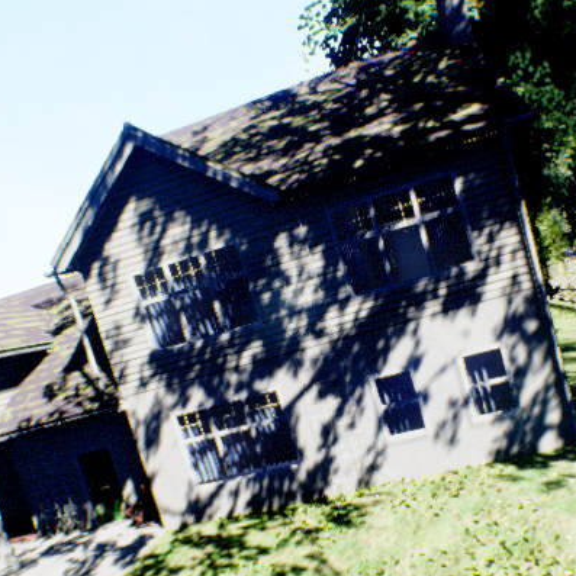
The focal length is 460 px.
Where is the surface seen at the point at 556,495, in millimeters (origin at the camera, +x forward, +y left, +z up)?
(7302, -4743, -3667)

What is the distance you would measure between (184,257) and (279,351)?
10.2ft

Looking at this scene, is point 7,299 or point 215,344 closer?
point 215,344

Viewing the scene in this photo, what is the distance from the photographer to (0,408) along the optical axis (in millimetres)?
13380

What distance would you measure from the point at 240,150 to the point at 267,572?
33.8ft

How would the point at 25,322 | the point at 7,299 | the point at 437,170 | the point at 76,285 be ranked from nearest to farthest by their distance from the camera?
the point at 437,170 → the point at 25,322 → the point at 76,285 → the point at 7,299

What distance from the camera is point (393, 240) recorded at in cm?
1974

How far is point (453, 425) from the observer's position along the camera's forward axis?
9676 mm

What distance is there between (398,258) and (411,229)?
1331mm

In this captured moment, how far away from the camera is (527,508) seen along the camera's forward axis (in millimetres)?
7216

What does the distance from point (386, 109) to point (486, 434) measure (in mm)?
8075

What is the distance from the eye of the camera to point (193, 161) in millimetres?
10705

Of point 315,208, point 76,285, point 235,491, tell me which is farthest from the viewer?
point 76,285

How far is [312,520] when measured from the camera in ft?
31.3

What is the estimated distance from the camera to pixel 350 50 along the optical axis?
3431 cm

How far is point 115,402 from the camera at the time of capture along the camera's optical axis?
11759mm

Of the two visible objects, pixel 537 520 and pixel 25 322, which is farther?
pixel 25 322

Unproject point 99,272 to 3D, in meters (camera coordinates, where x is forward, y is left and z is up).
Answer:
(12.05, 4.42, 0.31)

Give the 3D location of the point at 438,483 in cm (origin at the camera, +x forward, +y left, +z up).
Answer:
(919, -322, -419)

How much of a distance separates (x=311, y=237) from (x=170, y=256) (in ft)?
11.2

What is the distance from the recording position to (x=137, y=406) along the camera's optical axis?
1189 centimetres

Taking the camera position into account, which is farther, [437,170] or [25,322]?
[25,322]

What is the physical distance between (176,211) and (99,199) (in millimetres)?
1637
